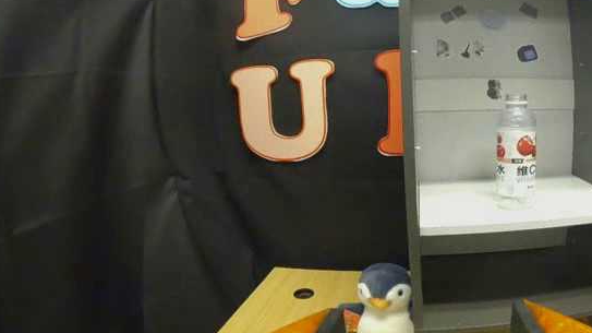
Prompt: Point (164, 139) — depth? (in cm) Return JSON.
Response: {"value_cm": 110.0}

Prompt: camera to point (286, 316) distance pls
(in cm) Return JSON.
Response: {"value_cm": 82.7}

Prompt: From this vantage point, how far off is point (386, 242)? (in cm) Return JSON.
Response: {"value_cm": 100.2}

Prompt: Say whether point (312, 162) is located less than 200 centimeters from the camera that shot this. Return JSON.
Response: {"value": true}

